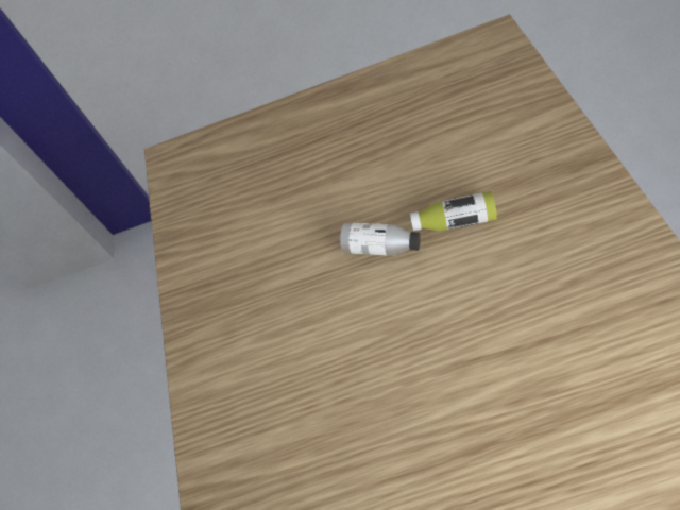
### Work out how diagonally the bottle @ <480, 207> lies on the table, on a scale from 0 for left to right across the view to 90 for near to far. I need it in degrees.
5

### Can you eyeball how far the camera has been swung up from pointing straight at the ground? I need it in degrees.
35

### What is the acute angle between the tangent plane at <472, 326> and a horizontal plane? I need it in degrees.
0

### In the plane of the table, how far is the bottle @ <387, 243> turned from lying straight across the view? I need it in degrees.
12

